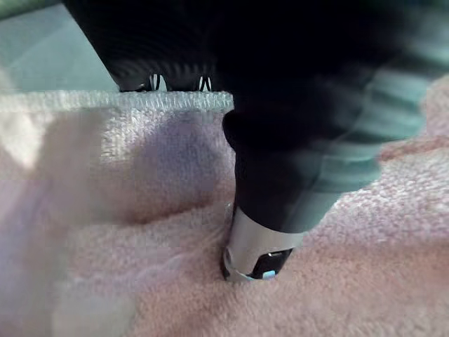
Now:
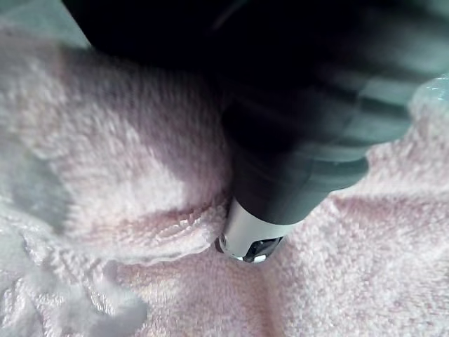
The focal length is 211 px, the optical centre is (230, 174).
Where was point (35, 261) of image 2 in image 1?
out of view
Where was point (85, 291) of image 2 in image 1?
out of view
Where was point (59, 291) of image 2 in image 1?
out of view
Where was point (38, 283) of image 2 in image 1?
out of view
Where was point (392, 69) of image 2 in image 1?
on the gripper
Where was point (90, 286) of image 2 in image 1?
out of view
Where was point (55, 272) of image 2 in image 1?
out of view
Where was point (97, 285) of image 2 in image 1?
out of view
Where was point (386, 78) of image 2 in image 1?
on the gripper
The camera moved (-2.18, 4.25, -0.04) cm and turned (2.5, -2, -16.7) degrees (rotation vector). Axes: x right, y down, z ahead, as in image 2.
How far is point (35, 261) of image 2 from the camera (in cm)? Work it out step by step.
Match in image 1: out of view, so can't triangulate
Depth by eye ≈ 16.3 cm
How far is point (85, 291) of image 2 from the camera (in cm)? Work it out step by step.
Match in image 1: out of view, so can't triangulate
Depth by eye ≈ 14.0 cm
